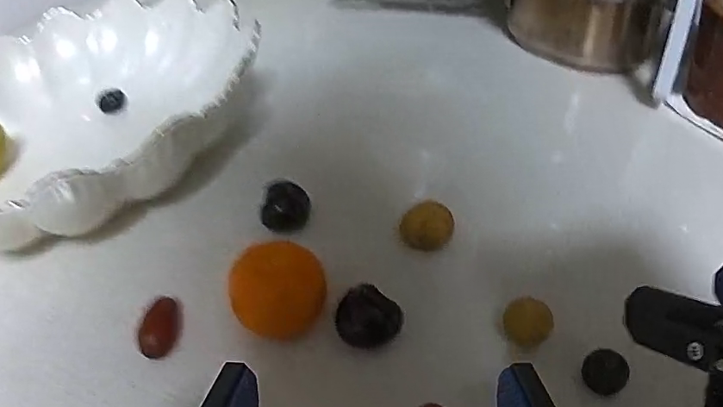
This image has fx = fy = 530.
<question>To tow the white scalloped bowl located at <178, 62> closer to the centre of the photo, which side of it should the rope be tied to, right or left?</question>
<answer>Right</answer>
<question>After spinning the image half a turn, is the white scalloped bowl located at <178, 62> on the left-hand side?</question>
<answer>No</answer>
